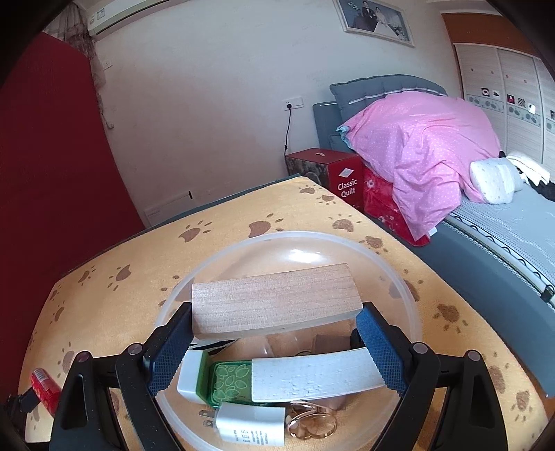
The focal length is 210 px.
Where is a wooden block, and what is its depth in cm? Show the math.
Location: (315, 296)
Opposite edges: (271, 274), (279, 332)
Size in the image = √((279 − 271)² + (332 − 274)²) = 59 px
True size ≈ 3.1 cm
Depth = focal length × true size ÷ size in the image = 210 × 3.1 ÷ 59 = 11.0 cm
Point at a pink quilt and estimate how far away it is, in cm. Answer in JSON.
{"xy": [420, 141], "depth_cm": 76.2}
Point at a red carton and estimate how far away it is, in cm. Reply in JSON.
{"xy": [338, 171], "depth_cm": 117.1}
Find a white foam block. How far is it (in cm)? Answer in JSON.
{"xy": [280, 379], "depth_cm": 11.3}
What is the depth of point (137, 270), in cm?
30.1
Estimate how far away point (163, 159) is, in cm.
128.5
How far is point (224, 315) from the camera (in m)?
0.102
